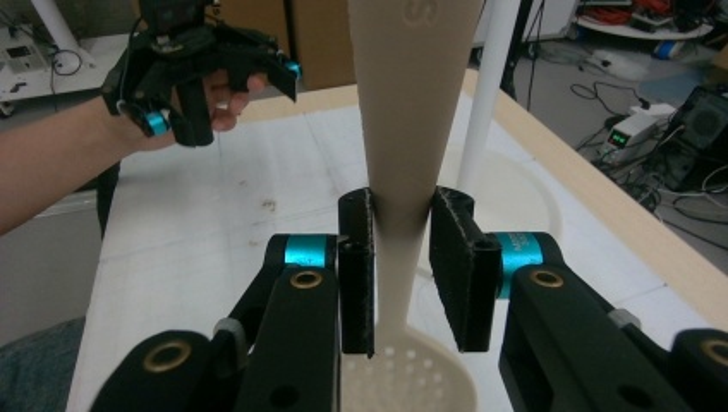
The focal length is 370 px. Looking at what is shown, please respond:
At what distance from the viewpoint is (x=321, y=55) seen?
185.1cm

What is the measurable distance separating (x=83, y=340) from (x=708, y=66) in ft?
10.279

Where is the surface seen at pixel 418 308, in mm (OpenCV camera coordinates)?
(48, 90, 326)

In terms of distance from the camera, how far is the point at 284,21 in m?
1.807

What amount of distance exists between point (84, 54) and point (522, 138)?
2.292 metres

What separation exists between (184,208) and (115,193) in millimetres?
93

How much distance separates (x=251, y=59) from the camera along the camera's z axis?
31.3 centimetres

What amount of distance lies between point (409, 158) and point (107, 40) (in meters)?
2.750

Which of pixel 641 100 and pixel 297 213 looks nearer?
pixel 297 213

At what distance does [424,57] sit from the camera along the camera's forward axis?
62 millimetres

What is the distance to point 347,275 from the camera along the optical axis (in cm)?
7.6

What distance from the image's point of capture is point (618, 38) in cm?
247.7

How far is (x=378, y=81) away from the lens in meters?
0.069

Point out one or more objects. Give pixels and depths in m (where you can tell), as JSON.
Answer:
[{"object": "handle", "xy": [404, 172], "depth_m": 0.088}, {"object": "perforated bowl", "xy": [404, 380]}]

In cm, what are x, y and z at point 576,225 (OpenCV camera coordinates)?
(22.8, 2.2, 39.8)

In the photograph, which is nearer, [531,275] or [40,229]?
[531,275]

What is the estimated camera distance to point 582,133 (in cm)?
170.6

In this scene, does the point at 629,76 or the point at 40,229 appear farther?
the point at 629,76
